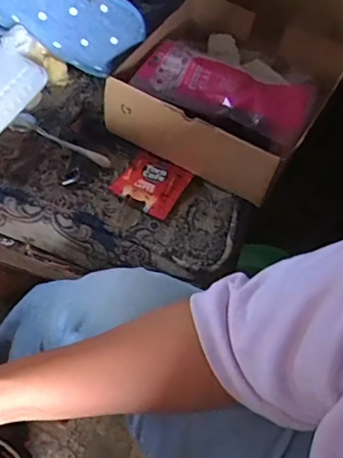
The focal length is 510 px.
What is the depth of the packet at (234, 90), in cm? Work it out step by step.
Endpoints: (151, 54), (306, 124)
Physical size ≈ 24.1 cm
Size in pixels = √((306 − 151)² + (124 − 54)²) = 170 px
Distance from the camera = focal length × physical size / size in pixels = 510 × 24.1 / 170 = 72.3 cm
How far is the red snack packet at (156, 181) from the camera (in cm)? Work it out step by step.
Endpoints: (126, 168), (178, 199)
Physical size ≈ 8.5 cm
Size in pixels = √((178 − 126)² + (199 − 168)²) = 61 px
Distance from the camera = focal length × physical size / size in pixels = 510 × 8.5 / 61 = 71.1 cm
